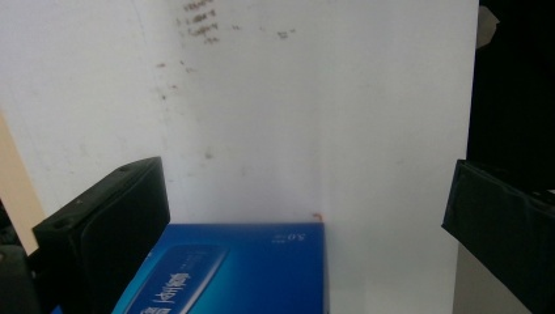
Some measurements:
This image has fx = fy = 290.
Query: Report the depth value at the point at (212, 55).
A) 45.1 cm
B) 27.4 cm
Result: B
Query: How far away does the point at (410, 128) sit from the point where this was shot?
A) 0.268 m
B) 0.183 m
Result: A
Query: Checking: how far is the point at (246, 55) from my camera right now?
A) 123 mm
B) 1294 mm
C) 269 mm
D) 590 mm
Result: C
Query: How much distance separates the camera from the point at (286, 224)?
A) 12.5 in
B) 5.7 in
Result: A
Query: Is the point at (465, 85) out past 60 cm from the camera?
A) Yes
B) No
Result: B
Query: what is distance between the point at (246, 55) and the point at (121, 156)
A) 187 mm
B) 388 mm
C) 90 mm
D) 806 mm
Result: A
